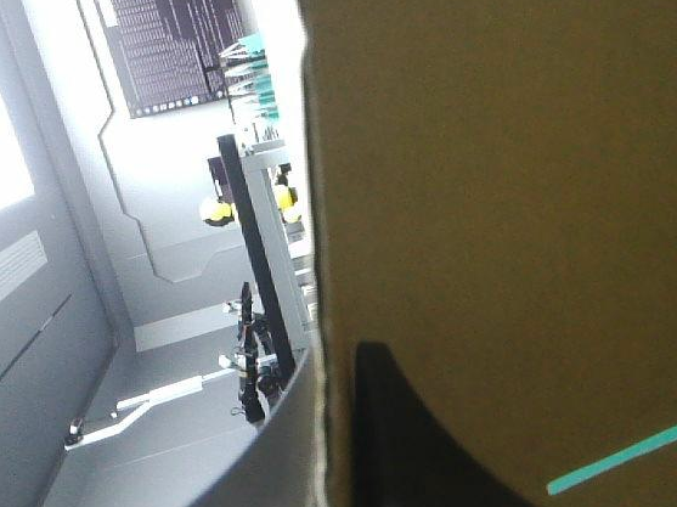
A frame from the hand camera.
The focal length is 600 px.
Work out which of the spot at x=212, y=455 and the spot at x=189, y=244 is closer to the camera. Tell me briefly.
That would be the spot at x=212, y=455.
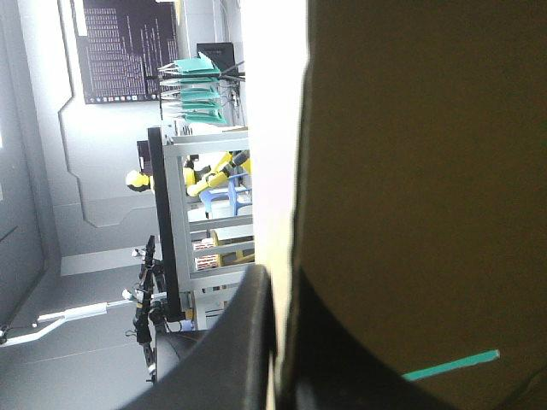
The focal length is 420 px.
Work out which of the spot at x=155, y=157 and the spot at x=78, y=293 is closer to the camera. Tell me briefly.
That would be the spot at x=155, y=157.
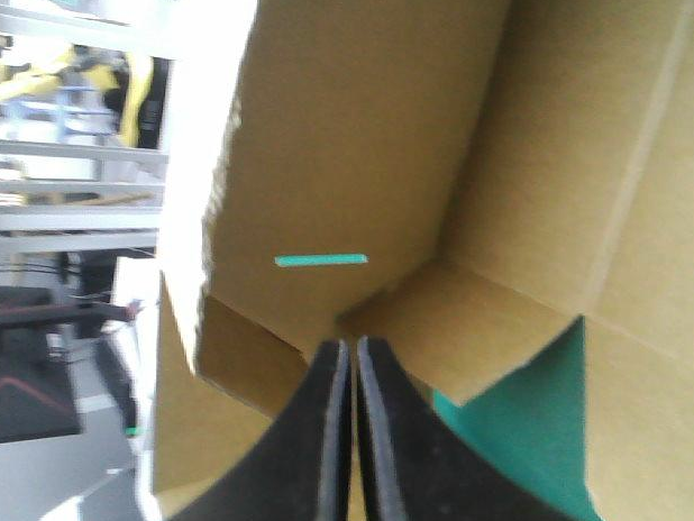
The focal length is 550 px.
Work out which of the spot at x=690, y=91 and the spot at x=262, y=506 is closer to the camera. Tell me briefly.
That would be the spot at x=262, y=506.
